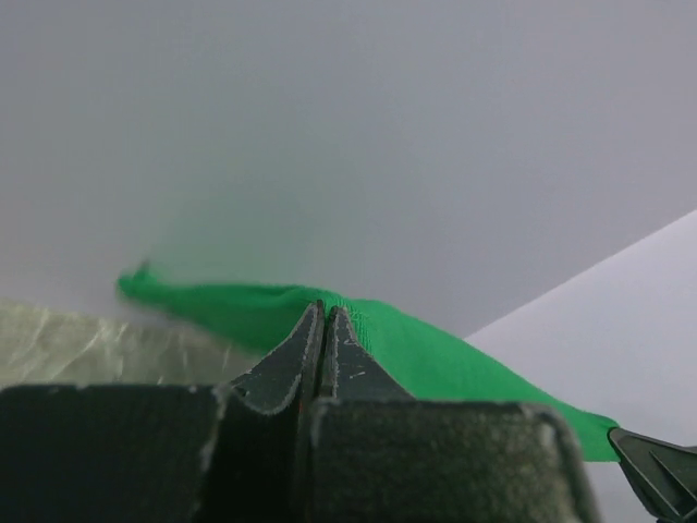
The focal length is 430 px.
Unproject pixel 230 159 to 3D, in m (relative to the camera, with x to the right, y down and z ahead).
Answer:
(-0.124, -0.111, 0.452)

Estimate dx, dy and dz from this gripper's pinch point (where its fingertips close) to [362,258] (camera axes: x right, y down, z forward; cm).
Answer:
(2.9, -2.6, 49.9)

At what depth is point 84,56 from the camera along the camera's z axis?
342mm

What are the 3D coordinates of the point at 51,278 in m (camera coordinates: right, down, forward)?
(-0.381, 0.018, 0.544)

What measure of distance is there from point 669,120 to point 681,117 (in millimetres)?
17

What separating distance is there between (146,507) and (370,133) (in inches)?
18.22

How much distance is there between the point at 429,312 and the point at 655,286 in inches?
15.61

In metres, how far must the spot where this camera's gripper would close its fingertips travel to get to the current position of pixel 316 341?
0.04

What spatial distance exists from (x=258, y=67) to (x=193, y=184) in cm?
15.7

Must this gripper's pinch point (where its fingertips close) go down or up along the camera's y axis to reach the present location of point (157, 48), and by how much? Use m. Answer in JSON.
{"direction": "up", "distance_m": 0.196}

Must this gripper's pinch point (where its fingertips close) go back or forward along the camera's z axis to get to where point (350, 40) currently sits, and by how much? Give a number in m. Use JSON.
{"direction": "forward", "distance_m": 0.228}

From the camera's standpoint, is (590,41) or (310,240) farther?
(310,240)

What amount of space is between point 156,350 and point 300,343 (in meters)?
0.63

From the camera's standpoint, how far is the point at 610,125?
52.7 cm

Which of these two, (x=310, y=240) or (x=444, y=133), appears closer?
(x=444, y=133)

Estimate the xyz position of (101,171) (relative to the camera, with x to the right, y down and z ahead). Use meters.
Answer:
(-0.251, -0.095, 0.433)

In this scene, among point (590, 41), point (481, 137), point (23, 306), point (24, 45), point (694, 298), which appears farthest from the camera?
point (694, 298)

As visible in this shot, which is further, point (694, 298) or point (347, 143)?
point (694, 298)

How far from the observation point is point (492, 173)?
554 millimetres

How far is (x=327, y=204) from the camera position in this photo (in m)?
0.54

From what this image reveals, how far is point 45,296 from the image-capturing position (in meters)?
0.57

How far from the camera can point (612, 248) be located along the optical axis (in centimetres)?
78.1

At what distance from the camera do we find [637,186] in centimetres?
64.3

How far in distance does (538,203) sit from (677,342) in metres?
0.35

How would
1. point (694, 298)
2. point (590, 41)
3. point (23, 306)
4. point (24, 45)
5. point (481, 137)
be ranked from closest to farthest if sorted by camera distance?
point (24, 45) → point (590, 41) → point (481, 137) → point (23, 306) → point (694, 298)

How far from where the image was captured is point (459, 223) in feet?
2.06

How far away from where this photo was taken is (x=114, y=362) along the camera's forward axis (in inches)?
23.63
